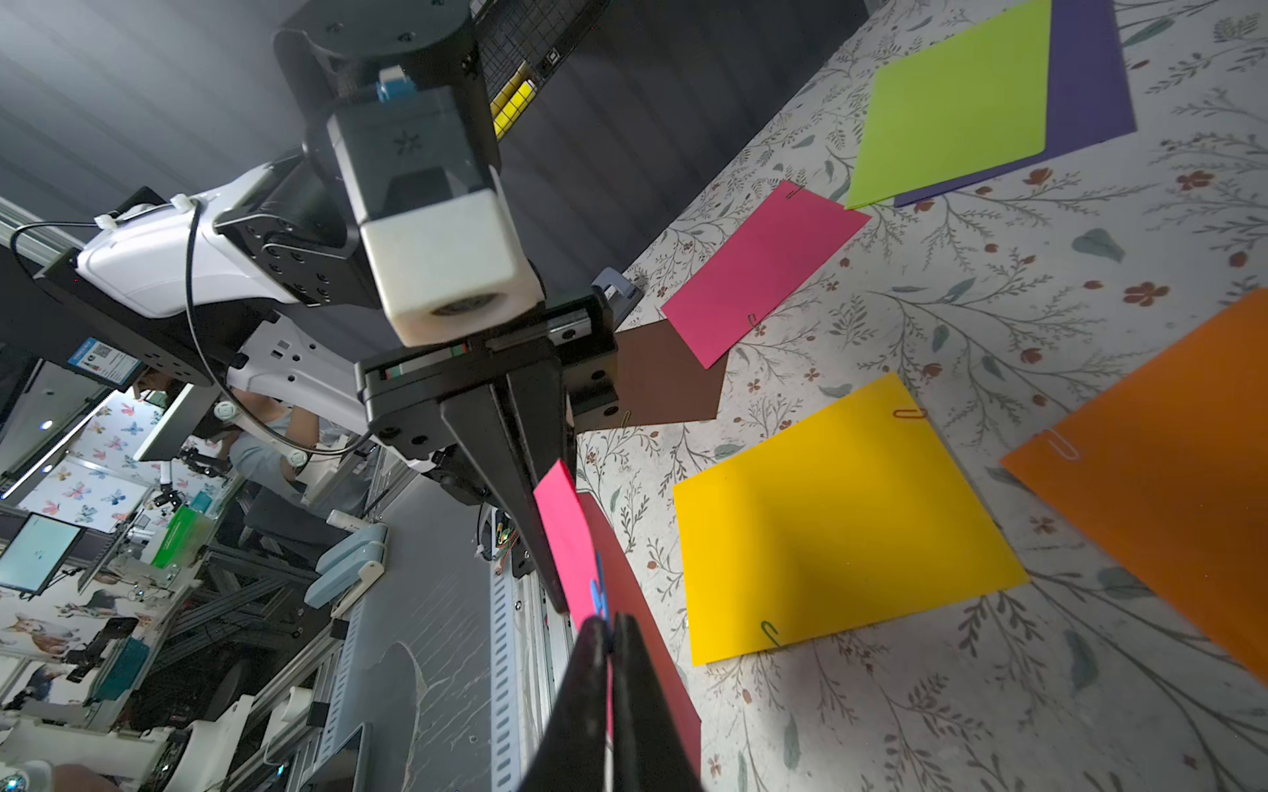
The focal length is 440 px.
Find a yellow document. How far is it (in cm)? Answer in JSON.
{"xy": [839, 529], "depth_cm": 31.0}
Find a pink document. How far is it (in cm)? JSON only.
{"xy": [799, 226], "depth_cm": 49.1}
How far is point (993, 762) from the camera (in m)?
0.213
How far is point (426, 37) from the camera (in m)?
0.149
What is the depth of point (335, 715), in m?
0.645
